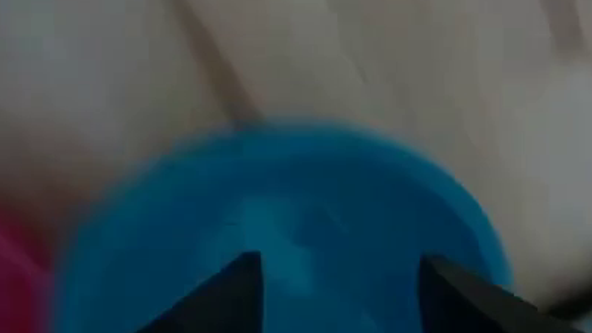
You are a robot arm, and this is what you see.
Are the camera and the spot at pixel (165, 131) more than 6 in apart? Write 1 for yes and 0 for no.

1

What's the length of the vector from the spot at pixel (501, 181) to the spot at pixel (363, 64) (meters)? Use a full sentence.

Measured point to point, the spot at pixel (501, 181) and the spot at pixel (363, 64) are 0.092 m apart.

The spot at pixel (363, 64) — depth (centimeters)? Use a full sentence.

In camera coordinates, the spot at pixel (363, 64) has a depth of 20.3 cm.

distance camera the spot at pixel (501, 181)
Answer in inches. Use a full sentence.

In camera coordinates, the spot at pixel (501, 181) has a depth of 9.1 in.

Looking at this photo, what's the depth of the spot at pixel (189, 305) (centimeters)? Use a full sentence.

The spot at pixel (189, 305) lies at roughly 7.4 cm from the camera.

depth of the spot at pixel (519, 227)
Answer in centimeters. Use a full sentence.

In this image, the depth of the spot at pixel (519, 227) is roughly 24.0 cm.

